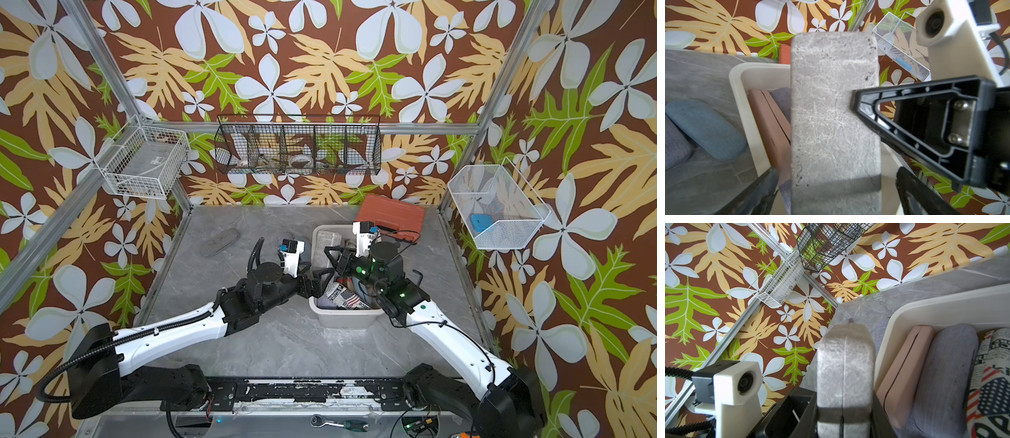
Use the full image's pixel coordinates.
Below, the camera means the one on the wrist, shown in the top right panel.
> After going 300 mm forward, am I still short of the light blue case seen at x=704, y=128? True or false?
False
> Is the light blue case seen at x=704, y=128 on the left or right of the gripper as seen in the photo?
left
